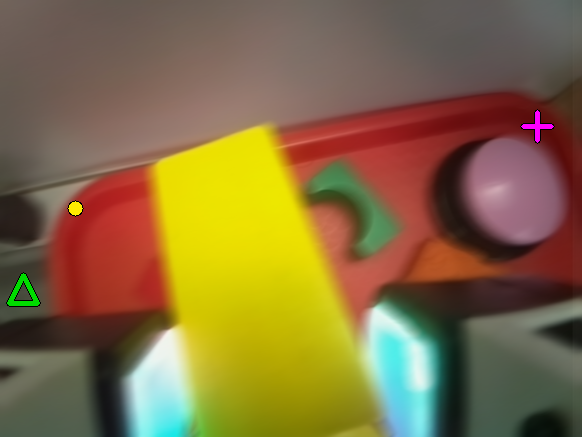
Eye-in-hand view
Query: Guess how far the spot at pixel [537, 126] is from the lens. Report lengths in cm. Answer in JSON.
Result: {"result_cm": 22.8}
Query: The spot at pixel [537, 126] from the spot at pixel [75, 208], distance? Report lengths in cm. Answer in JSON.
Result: {"result_cm": 37.8}
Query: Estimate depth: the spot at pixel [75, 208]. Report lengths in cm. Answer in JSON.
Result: {"result_cm": 22.5}
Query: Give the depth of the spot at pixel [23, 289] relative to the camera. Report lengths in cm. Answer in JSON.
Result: {"result_cm": 23.7}
